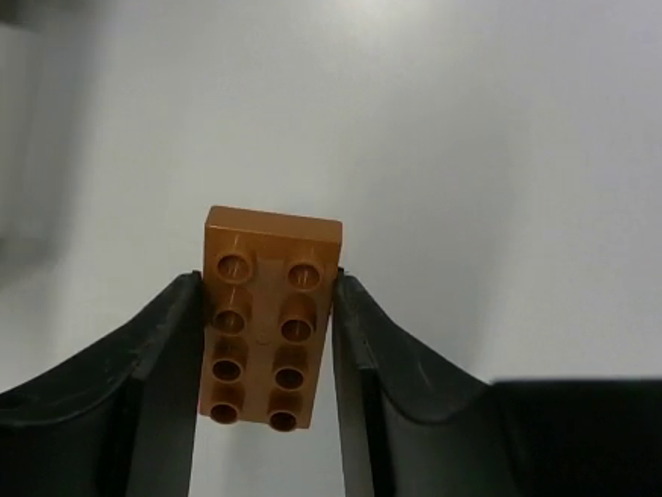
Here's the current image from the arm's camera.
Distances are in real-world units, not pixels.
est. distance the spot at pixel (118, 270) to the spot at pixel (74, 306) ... 1.1 inches
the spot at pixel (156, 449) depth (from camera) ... 3.7 inches
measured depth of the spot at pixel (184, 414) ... 4.6 inches
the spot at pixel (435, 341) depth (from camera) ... 9.4 inches
